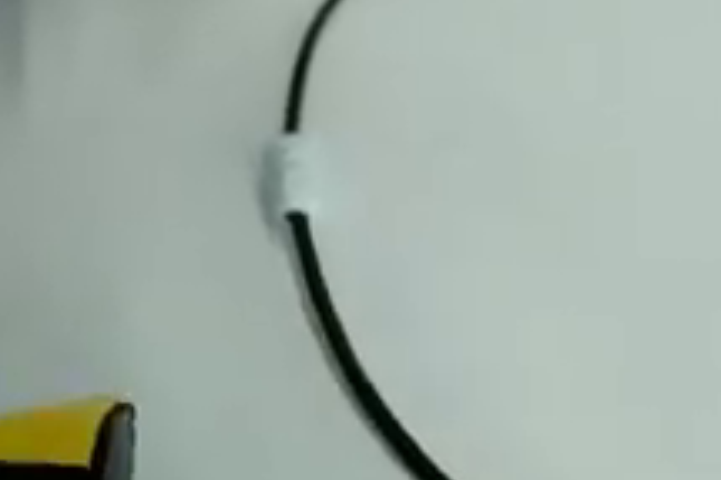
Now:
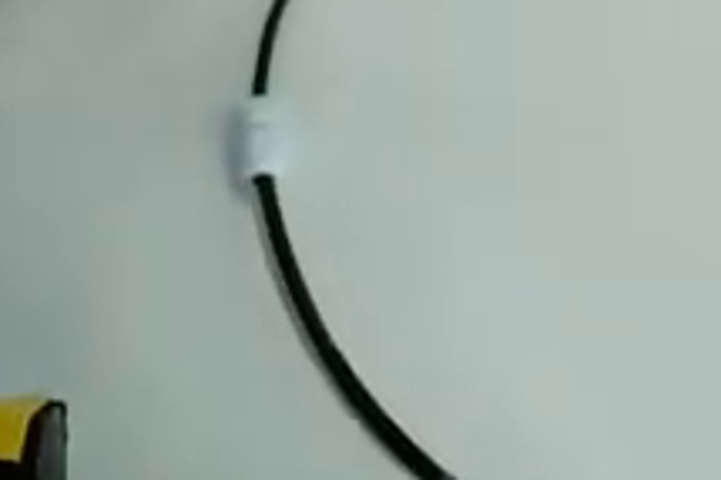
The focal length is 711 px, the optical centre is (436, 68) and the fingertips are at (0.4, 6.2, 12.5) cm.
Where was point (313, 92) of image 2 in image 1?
[345, 127]
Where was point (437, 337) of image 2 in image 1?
[465, 371]
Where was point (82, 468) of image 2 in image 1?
[142, 474]
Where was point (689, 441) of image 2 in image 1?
[706, 471]
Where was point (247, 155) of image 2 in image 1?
[280, 192]
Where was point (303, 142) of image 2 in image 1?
[335, 179]
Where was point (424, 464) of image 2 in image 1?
out of view
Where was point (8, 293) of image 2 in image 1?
[44, 320]
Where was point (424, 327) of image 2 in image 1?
[452, 361]
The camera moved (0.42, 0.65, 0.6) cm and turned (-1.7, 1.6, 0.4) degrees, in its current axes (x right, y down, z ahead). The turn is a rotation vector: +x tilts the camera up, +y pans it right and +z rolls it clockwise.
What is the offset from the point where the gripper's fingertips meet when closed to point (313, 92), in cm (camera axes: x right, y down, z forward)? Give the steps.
In image 1: (345, 127)
Lens distortion: small
Without the rotation = (345, 127) rotated by (1.7, -1.6, -0.4) degrees = (325, 107)
Disparity in y = 107 - 92 = 15 px
Pixels from centre = 107 - 68 = 39 px
Depth = (focal length * move down - pixels from centre * move ahead) / disparity = (711 * 0.65 - 39 * 0.6) / 15 = (462.15 - 23.4) / 15 = 438.75 / 15 = 29.2 cm
Right of the camera = (x - centre x) * depth / focal length = (313 - 436) * 29.2 / 711 = -5.1 cm
Down from the camera = (y - centre y) * depth / focal length = (92 - 68) * 29.2 / 711 = 1.0 cm
From the fingertips = (right, down, depth) - fingertips = (-5.1, 1.0, 29.2) - (0.4, 6.2, 12.5) = (-5.5, -5.2, 16.7) cm
Between the fingers? no
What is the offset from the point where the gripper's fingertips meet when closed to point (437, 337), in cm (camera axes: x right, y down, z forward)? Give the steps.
In image 1: (465, 371)
Lens distortion: too large to triangulate
Depth by eye: about 21.0 cm
Right of the camera: about 0.0 cm
Down from the camera: about 8.3 cm
From the fingertips = (right, down, depth) - fingertips = (0.0, 8.3, 21.0) - (0.4, 6.2, 12.5) = (-0.4, 2.1, 8.5) cm
Between the fingers? no
